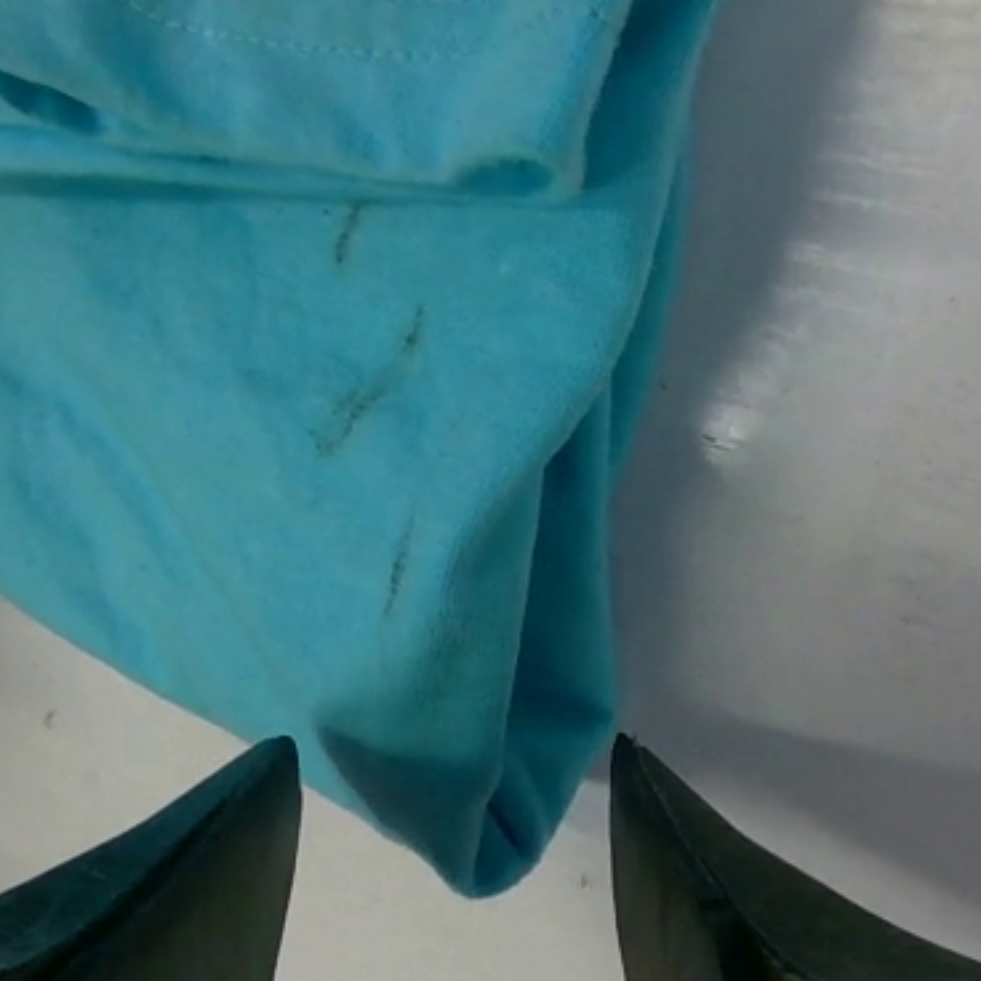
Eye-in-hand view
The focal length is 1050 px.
sideways alignment to the cloth at [233, 326]:
3 cm to the left
fingertip advance needed to reach the cloth at [233, 326]:
5 cm
